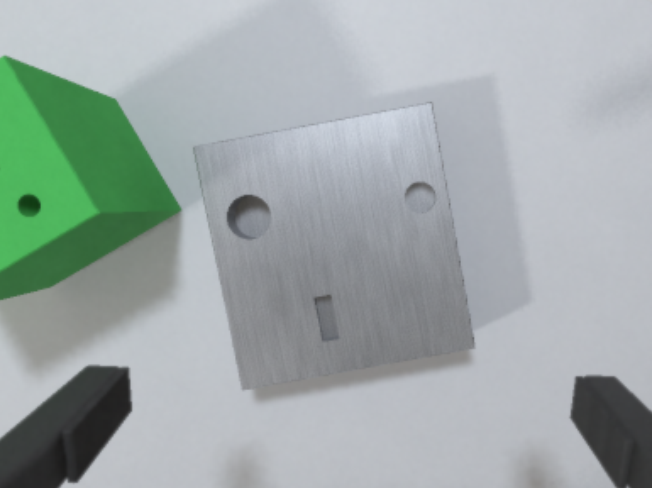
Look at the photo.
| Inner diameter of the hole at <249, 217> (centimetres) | 2 cm |
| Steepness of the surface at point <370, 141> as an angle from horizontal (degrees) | 0° |
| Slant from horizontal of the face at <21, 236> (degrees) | 0° |
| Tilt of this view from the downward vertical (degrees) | 7° |
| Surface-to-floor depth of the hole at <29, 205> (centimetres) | 1 cm |
